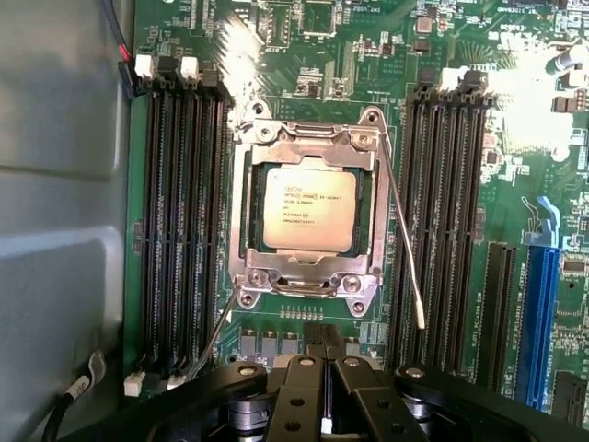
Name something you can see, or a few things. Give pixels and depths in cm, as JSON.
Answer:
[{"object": "cpu", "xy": [307, 211], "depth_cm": 17.2}]

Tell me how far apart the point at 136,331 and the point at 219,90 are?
12.7 centimetres

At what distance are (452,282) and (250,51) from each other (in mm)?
151

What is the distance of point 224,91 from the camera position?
6.78 inches

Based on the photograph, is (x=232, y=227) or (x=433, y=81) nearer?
(x=433, y=81)

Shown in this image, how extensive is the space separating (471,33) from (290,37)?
88 millimetres

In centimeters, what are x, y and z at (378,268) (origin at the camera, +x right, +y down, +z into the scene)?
(4.2, 2.2, 18.0)

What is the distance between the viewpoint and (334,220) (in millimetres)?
172

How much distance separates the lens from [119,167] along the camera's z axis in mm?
173

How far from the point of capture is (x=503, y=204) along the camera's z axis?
17.9 cm

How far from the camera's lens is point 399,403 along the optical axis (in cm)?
8.3

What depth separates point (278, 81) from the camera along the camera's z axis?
17.6 cm

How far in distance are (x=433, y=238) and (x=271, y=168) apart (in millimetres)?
86

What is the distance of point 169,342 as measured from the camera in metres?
0.181

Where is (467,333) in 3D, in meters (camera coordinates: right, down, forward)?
(0.089, 0.056, 0.184)

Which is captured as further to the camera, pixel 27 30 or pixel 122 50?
pixel 122 50

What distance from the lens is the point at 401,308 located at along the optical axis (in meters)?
0.179

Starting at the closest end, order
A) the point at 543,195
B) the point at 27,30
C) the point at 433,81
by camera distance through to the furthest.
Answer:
1. the point at 27,30
2. the point at 433,81
3. the point at 543,195
